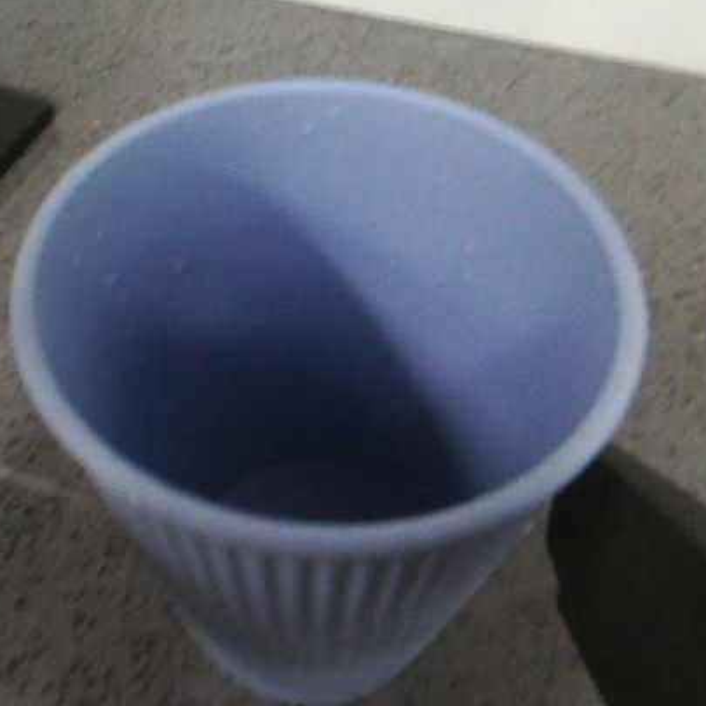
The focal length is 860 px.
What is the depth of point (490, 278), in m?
0.14
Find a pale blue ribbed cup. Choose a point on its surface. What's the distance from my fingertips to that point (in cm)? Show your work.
Where the fingertips would meet: at (267, 502), depth ≈ 11.7 cm
Pale blue ribbed cup: at (330, 321), depth ≈ 17.5 cm
Ahead = object depth - fingertip depth = 17.5 - 11.7 = 5.8 cm
Right of the fingertips ≈ 1.4 cm
Down from the fingertips ≈ -2.1 cm
Total distance = √(ahead² + right² + down²) = √(5.8² + 1.4² + (-2.1)²) = 6.3 cm
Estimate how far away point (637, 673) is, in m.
0.10
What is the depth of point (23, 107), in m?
0.31
